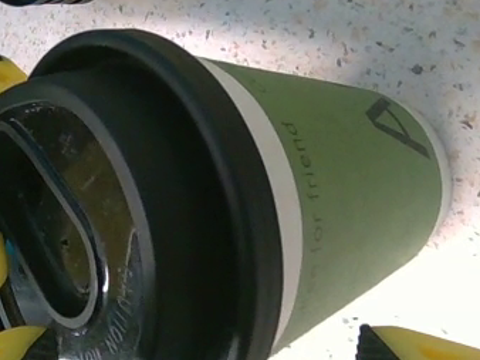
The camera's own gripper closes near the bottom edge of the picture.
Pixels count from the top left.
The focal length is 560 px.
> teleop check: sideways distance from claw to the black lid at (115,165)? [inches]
left: 0.6in
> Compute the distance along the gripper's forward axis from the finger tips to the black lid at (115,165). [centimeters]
1.4cm
